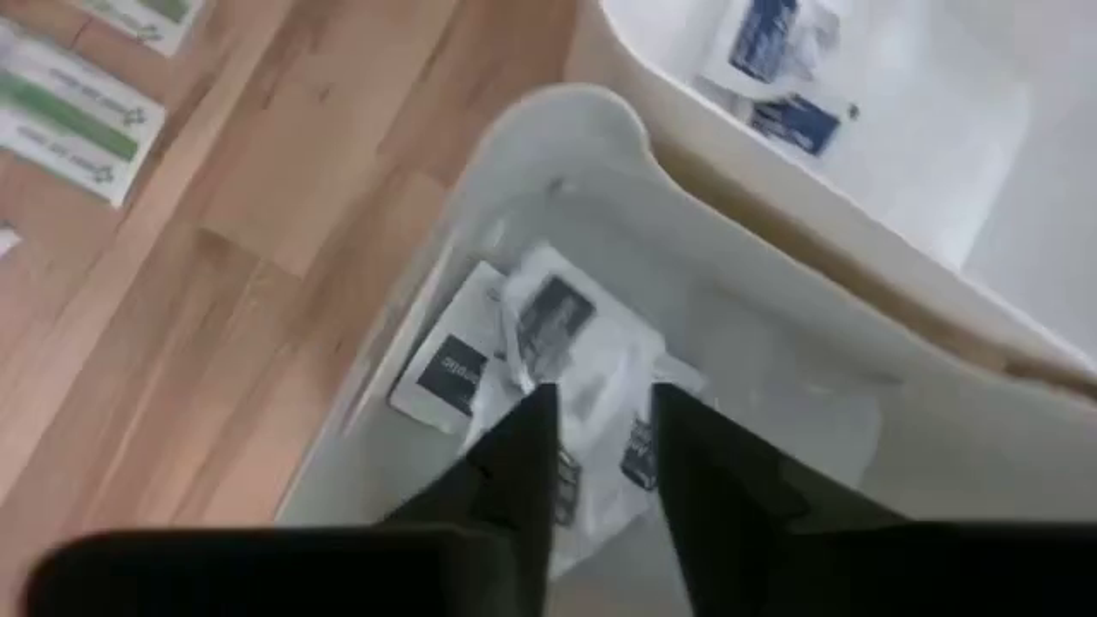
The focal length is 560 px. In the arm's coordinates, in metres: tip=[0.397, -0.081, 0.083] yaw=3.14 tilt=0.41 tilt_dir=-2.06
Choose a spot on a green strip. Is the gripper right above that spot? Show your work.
Green strip: at (24, 93)
Where the gripper would land: (543, 362)
Gap right in the picture: about -0.153 m
Gap up in the picture: about 0.080 m
Picture right, in the arm's axes = (cos(yaw), sin(yaw)) = (cos(3.14), sin(3.14)) = (-1.000, 0.002)
Picture up, in the arm's axes = (-sin(yaw), cos(yaw)) = (-0.002, -1.000)
Move = gap right * picture right + gap up * picture up = -0.153 * (-1.000, 0.002) + 0.080 * (-0.002, -1.000) = (0.153, -0.080) m
New position = tip + move = (0.397, -0.081) + (0.153, -0.080) = (0.550, -0.161) m
Length of the move = sqrt(0.153^2 + (-0.080)^2) = 0.173 m
Lined up (within 0.02 m)? 0.173 >= 0.02, so no
